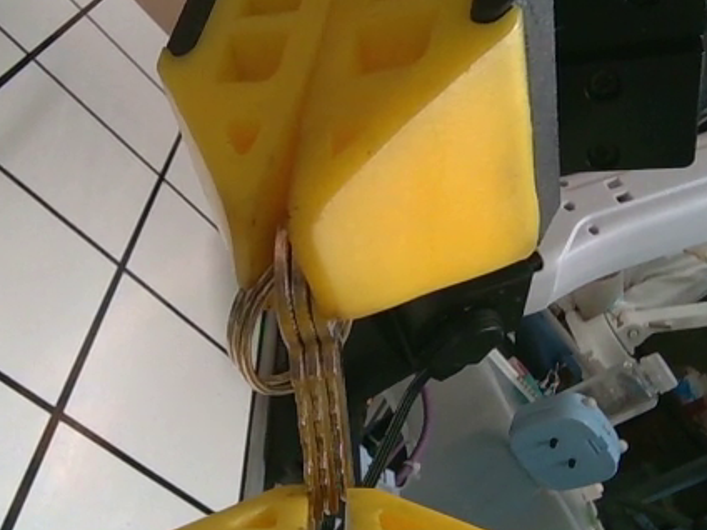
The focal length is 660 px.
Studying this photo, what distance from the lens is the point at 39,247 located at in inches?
11.44

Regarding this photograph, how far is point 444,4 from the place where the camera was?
0.08 metres

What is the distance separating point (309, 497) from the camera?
8.6 cm

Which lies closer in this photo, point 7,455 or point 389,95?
point 389,95

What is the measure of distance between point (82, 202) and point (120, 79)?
14.3cm

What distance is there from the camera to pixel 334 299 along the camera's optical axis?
77mm

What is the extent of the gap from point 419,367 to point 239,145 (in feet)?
1.01

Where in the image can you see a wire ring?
(262,334)

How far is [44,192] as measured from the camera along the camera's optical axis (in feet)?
1.03

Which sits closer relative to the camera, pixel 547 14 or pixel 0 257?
pixel 547 14

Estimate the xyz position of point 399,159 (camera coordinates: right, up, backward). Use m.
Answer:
(0.005, 0.012, -0.074)

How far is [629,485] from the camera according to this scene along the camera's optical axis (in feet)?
11.41

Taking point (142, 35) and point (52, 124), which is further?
point (142, 35)

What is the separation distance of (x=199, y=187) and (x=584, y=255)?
25.0 centimetres

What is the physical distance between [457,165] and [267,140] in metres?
0.02

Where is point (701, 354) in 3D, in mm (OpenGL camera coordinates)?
(1931, -498, -3735)

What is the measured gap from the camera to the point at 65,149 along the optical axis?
0.35m

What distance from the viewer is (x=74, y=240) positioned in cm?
31.2

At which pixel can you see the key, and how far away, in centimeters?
(320,417), 8.9 centimeters
